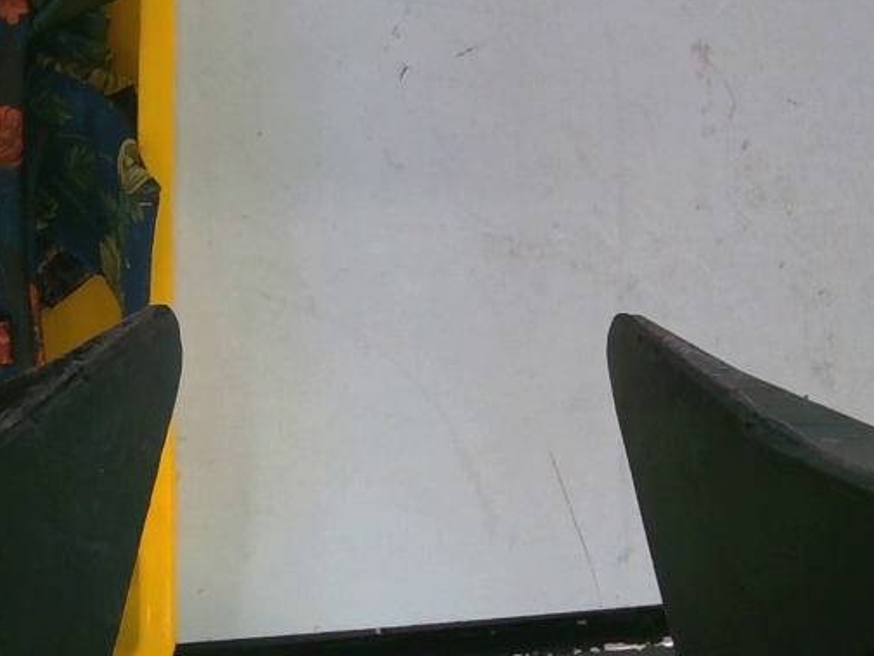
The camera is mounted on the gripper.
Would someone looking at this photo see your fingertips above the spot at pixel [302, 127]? no
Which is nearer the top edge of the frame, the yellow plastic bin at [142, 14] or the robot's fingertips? the yellow plastic bin at [142, 14]
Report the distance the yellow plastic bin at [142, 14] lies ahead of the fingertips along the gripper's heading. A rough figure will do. 15 cm
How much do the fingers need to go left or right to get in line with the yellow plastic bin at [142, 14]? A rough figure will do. 9 cm left
